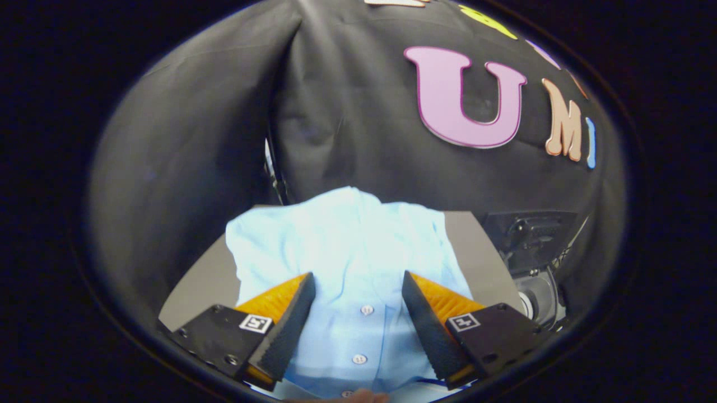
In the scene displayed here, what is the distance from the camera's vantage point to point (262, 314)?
2.93 inches

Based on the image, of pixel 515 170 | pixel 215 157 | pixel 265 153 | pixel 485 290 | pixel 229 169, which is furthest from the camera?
pixel 515 170

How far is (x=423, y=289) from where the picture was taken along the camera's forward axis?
11.1cm

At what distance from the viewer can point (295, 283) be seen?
0.398 ft

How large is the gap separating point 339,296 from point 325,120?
0.365 m

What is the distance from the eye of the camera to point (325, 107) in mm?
322

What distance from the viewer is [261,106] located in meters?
0.248

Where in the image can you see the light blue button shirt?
(350,263)

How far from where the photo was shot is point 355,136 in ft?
1.241

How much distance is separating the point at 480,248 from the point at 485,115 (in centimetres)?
35.3

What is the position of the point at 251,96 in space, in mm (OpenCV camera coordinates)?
(-190, -220, 211)

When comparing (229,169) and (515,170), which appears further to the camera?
(515,170)

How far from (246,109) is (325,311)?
0.343 meters

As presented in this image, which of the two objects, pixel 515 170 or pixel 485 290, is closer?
pixel 485 290

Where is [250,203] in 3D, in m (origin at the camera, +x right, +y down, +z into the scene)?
(-0.222, -0.012, 0.316)

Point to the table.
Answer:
(204,286)

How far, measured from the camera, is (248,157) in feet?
0.914

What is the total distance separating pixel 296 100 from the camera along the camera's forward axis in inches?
11.73

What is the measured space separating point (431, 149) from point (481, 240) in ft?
0.918
